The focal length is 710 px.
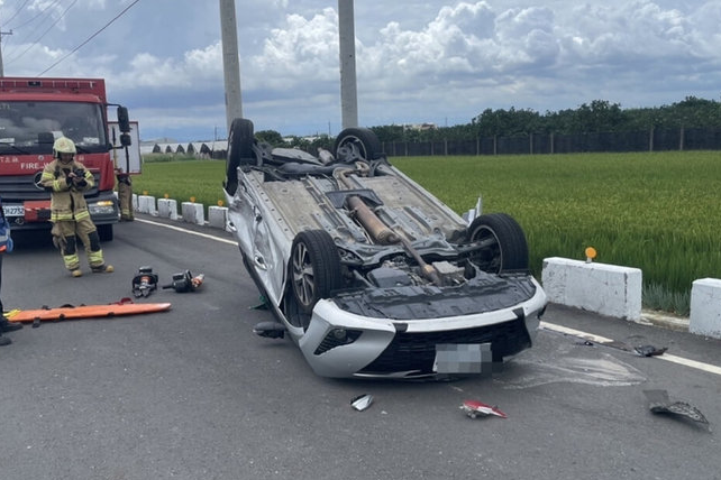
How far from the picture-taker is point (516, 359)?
213 inches

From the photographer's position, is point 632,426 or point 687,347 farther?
point 687,347

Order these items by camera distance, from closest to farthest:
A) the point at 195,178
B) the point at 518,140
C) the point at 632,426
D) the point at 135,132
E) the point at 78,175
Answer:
the point at 632,426
the point at 78,175
the point at 135,132
the point at 195,178
the point at 518,140

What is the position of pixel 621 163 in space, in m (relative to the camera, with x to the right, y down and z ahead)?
(10.70, -3.15, 29.33)

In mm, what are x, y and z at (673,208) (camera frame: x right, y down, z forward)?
(5129, -525, 11753)

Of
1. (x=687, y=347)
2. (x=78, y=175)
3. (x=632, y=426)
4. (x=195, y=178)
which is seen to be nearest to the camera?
(x=632, y=426)

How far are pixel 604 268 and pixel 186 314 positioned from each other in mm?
4106

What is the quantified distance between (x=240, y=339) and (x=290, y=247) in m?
1.15

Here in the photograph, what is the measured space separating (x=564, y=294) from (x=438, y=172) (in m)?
24.0

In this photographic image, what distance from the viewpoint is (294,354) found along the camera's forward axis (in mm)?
5723

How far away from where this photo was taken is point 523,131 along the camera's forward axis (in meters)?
65.6

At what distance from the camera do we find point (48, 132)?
37.8 ft

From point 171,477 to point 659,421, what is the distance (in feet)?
9.26

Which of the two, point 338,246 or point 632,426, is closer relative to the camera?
point 632,426

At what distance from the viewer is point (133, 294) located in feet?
27.2

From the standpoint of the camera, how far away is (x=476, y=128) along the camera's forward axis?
68021 millimetres

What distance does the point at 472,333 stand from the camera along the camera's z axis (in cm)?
458

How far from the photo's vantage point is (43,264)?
1065 cm

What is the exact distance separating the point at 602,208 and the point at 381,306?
8743mm

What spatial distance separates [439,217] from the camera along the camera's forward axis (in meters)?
6.67

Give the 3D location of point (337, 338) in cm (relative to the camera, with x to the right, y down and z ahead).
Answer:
(-15, 64, 464)

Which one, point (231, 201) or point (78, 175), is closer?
point (231, 201)

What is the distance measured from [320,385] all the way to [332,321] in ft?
2.10
